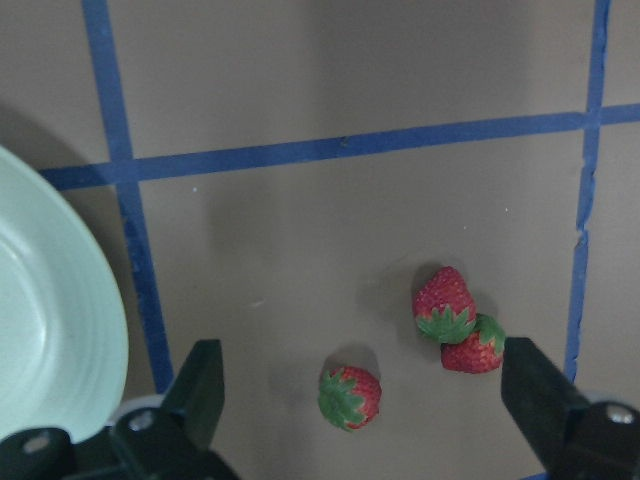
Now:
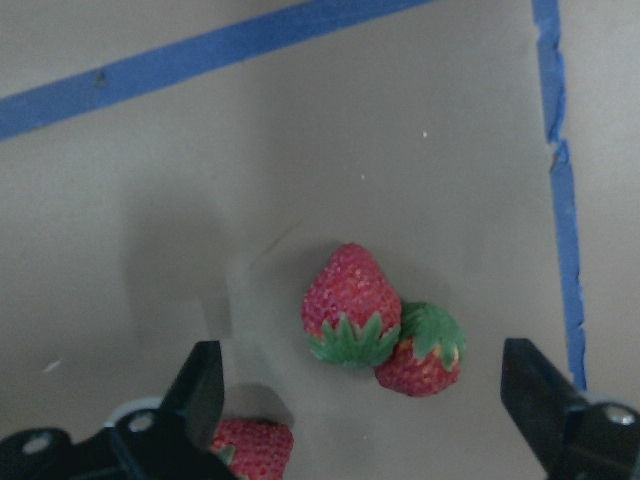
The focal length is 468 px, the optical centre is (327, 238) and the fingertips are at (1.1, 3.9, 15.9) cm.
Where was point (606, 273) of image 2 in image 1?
[598, 325]
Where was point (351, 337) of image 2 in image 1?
[450, 320]
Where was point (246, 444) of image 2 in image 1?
[363, 379]
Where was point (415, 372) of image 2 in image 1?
[476, 353]
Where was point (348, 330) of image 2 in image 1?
[449, 315]
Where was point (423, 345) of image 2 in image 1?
[486, 337]
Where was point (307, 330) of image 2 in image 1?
[420, 312]
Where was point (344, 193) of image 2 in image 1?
[452, 236]
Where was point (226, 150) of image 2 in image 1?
[396, 195]
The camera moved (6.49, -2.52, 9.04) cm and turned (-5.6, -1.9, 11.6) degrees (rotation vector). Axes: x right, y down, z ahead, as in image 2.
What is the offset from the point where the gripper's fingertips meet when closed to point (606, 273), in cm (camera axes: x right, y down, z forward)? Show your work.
In image 1: (598, 325)
Lens distortion: small
Without the rotation = (598, 325) rotated by (5.6, 1.9, -11.6) degrees = (624, 222)
Disparity in y = 222 - 273 = -51 px
Pixels from centre = 222 - 238 = -16 px
Depth = (focal length × move down - pixels from centre × move ahead) / disparity = (468 × (-2.52) - (-16) × 9.04) / (-51) = (-1179.36 - (-144.64)) / (-51) = -1034.72 / (-51) = 20.3 cm
Right of the camera = (x - centre x) × depth / focal length = (606 - 327) × 20.3 / 468 = 12.1 cm
Down from the camera = (y - centre y) × depth / focal length = (273 - 238) × 20.3 / 468 = 1.5 cm
Offset = (right, down, depth) - fingertips = (12.1, 1.5, 20.3) - (1.1, 3.9, 15.9) = (11.0, -2.4, 4.4) cm
Between the fingers? no
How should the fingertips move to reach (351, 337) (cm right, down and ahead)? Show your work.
In image 1: (450, 320)
Lens distortion: small
Without the rotation = (450, 320) rotated by (5.6, 1.9, -11.6) degrees = (475, 247)
Disparity in x = 475 - 351 = 124 px
Pixels from centre = 475 - 327 = 148 px
Depth = (focal length × move right - pixels from centre × move ahead) / disparity = (468 × 6.49 - 148 × 9.04) / 124 = (3037.32 - 1337.92) / 124 = 1699.4 / 124 = 13.7 cm
Right of the camera = (x - centre x) × depth / focal length = (351 - 327) × 13.7 / 468 = 0.7 cm
Down from the camera = (y - centre y) × depth / focal length = (337 - 238) × 13.7 / 468 = 2.9 cm
Offset = (right, down, depth) - fingertips = (0.7, 2.9, 13.7) - (1.1, 3.9, 15.9) = (-0.4, -1.0, -2.2) cm
Between the fingers? maybe
